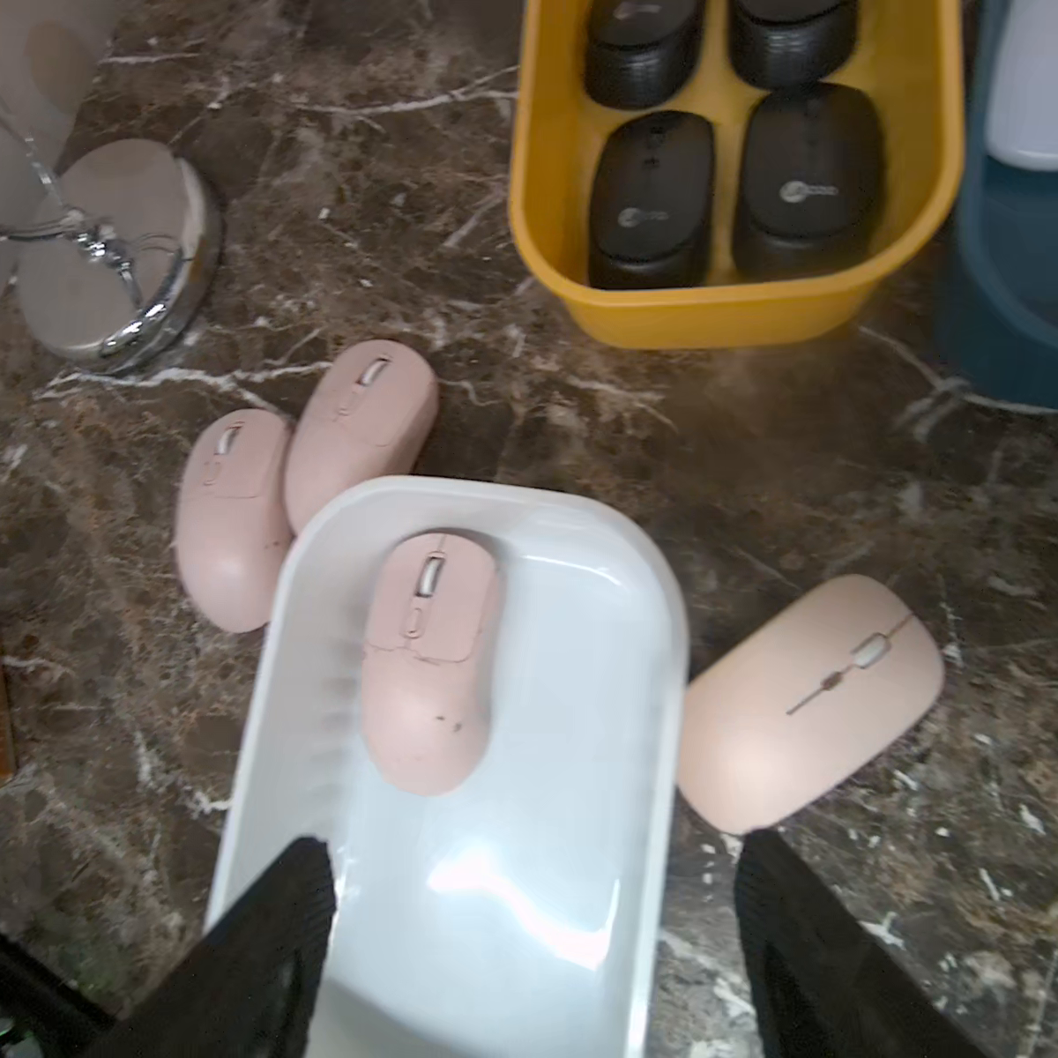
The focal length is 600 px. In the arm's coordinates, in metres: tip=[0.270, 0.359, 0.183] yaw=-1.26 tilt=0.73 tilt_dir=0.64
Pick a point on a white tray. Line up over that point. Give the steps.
White tray: at (516, 927)
Spot straight below the gripper: (645, 743)
Error right in the image ≈ -0.059 m
Error up in the image ≈ -0.073 m
Image right, in the arm's axes = (cos(yaw), sin(yaw)) = (cos(-1.26), sin(-1.26)) = (0.306, -0.952)
Image up, in the arm's axes = (-sin(yaw), cos(yaw)) = (0.952, 0.306)
Move = error right · image right + error up · image up = -0.059 · (0.306, -0.952) + (-0.073) · (0.952, 0.306) = (-0.088, 0.034) m
New position = tip + move = (0.270, 0.359) + (-0.088, 0.034) = (0.182, 0.393) m
Length of the move = √((-0.088)² + 0.034²) = 0.094 m
Lined up already (within 0.02 m)? 0.094 ≥ 0.02, so no
